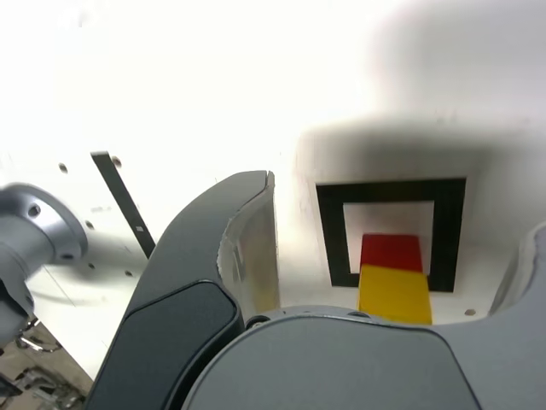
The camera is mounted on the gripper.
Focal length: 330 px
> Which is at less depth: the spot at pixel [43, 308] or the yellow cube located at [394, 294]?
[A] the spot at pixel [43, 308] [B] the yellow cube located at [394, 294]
[B] the yellow cube located at [394, 294]
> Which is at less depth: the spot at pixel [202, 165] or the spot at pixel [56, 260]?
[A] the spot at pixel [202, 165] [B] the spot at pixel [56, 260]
[A] the spot at pixel [202, 165]
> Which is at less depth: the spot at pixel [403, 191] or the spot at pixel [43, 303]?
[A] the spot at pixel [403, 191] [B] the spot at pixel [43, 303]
[A] the spot at pixel [403, 191]
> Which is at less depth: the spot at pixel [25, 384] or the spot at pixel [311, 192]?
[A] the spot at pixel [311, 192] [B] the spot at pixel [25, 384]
[A] the spot at pixel [311, 192]
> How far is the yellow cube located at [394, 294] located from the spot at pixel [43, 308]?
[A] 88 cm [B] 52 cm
[B] 52 cm
